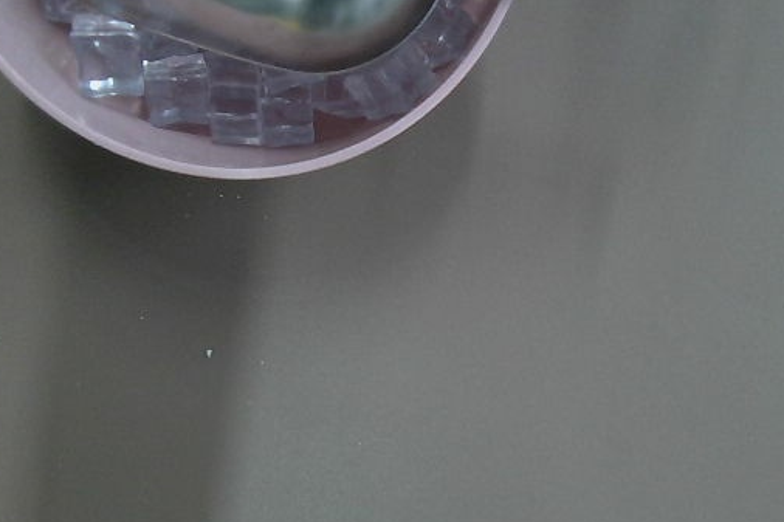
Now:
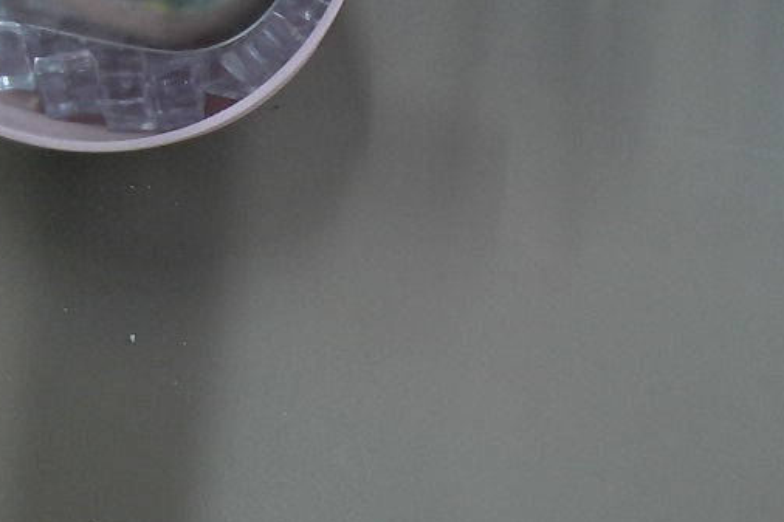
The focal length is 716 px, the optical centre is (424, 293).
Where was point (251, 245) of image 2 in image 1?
[340, 266]
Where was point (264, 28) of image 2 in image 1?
[397, 53]
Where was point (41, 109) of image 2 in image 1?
[144, 115]
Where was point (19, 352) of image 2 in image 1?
[90, 357]
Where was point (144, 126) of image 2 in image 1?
[250, 140]
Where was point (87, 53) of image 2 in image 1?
[200, 60]
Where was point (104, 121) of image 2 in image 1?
[209, 132]
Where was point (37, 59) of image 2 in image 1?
[146, 63]
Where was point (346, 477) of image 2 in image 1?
[415, 513]
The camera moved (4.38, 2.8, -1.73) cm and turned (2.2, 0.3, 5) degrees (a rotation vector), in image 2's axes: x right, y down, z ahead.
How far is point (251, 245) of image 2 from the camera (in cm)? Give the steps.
Match in image 1: (340, 266)
Lens distortion: small
Without the rotation = (340, 266) rotated by (-2.2, -0.3, -5) degrees = (335, 301)
Parallax in x = 335 - 251 = 84 px
Pixels from centre = 335 - 424 = -89 px
Depth = (focal length * move right - pixels from centre * move ahead) / parallax = (716 * 4.38 - (-89) * (-1.73)) / 84 = (3136.08 - 153.97) / 84 = 2982.11 / 84 = 35.5 cm
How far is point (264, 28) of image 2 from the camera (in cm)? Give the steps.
Match in image 1: (397, 53)
Lens distortion: small
Without the rotation = (397, 53) rotated by (-2.2, -0.3, -5) degrees = (374, 86)
Parallax in x = 374 - 264 = 110 px
Pixels from centre = 374 - 424 = -50 px
Depth = (focal length * move right - pixels from centre * move ahead) / parallax = (716 * 4.38 - (-50) * (-1.73)) / 110 = (3136.08 - 86.5) / 110 = 3049.58 / 110 = 27.7 cm
